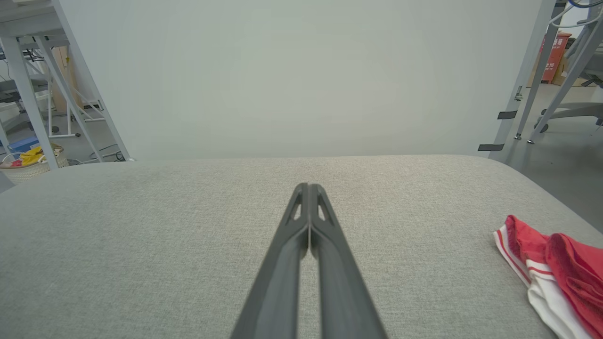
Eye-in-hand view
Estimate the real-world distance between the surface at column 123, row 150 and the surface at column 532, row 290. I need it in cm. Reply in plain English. The distance is about 106.1 cm.
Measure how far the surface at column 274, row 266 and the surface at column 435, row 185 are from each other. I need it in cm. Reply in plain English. Around 36.7 cm.
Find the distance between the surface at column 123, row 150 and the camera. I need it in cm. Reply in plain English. That's 81.3 cm.
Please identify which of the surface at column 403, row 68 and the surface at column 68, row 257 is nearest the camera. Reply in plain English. The surface at column 68, row 257 sits closer.
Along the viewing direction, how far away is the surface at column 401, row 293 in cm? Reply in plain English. It's about 21.4 cm away.
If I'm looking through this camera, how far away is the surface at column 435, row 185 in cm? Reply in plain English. 35.9 cm from the camera.
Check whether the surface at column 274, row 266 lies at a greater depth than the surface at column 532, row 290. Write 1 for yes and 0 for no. 0
